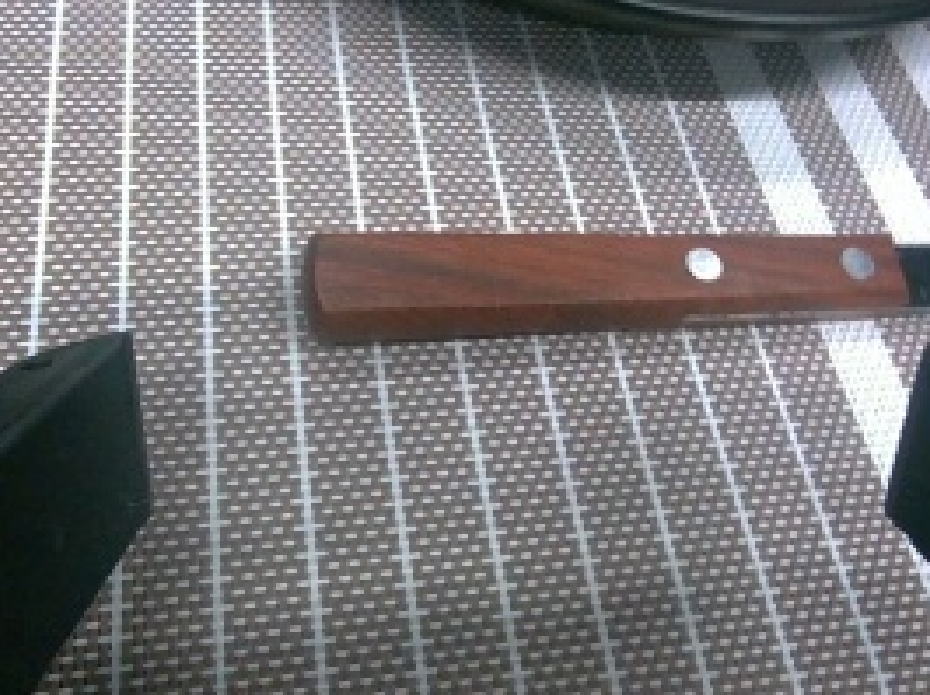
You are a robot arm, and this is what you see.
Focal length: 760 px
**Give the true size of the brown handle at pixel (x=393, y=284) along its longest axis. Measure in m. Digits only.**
0.102

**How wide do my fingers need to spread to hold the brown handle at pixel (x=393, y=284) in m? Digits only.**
0.015

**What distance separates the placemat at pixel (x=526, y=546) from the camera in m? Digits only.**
0.108

